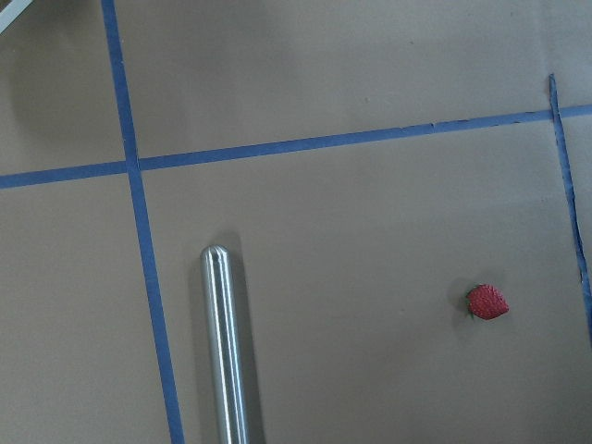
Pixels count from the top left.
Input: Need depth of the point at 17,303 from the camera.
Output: Approx. 0.323 m
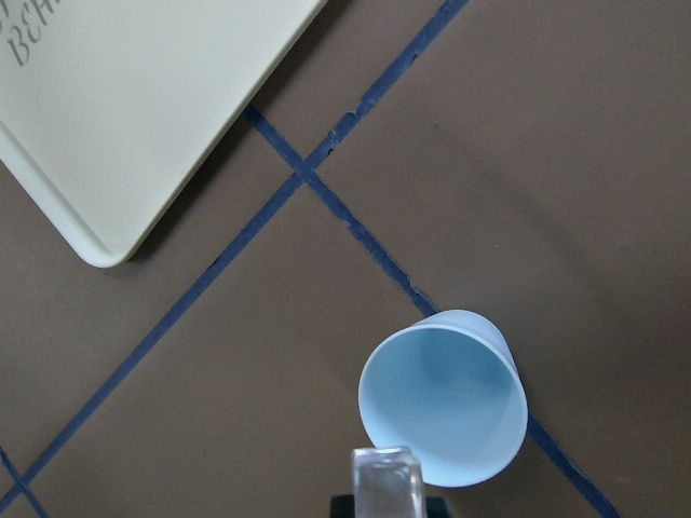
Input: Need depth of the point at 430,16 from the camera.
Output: Approx. 0.291 m
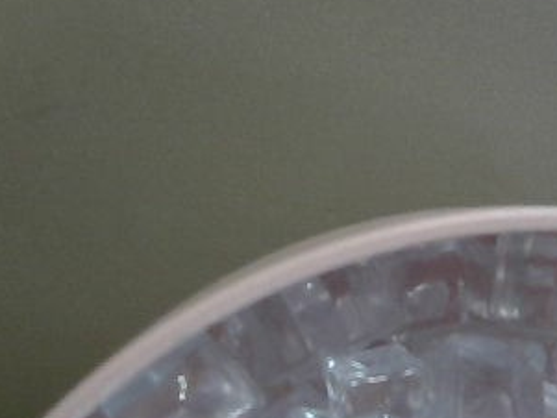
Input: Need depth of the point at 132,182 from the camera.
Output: Approx. 0.219 m
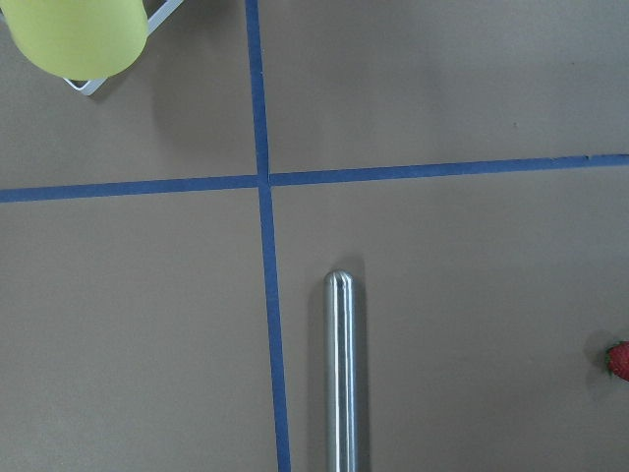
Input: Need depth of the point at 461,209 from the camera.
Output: Approx. 0.367 m
